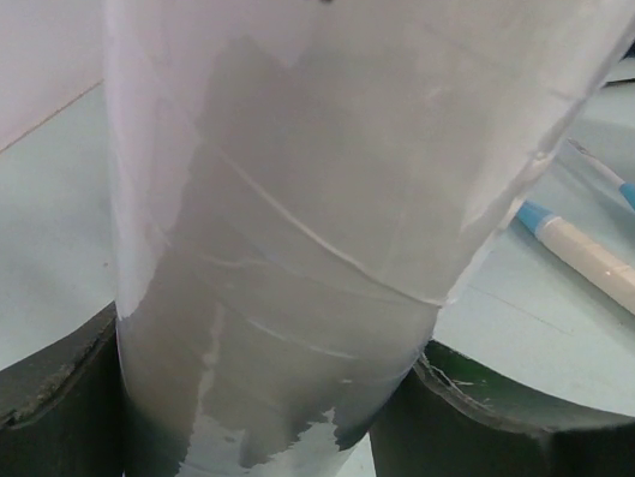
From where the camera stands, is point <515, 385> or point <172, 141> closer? Point <172, 141>.
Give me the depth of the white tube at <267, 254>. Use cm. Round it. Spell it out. Seven centimetres.
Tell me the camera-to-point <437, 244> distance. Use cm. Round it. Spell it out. Seven centimetres.
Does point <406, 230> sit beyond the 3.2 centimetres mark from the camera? Yes.
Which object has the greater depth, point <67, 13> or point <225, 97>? Point <67, 13>.
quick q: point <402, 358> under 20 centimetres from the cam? Yes.
